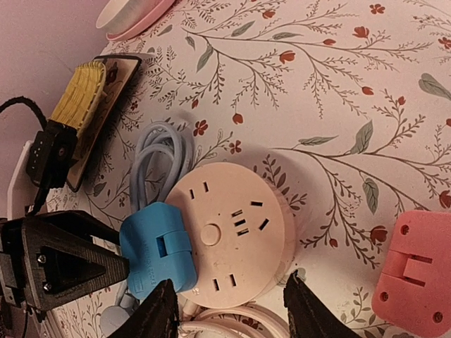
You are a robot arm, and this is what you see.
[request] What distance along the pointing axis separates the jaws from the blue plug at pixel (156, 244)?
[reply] I'd say 5.5cm.
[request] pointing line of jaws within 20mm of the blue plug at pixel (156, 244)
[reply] nope
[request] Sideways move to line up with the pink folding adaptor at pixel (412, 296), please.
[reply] It comes to 9.7cm to the right.
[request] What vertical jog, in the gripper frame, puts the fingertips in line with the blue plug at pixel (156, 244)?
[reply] The gripper should go 2.6cm down.
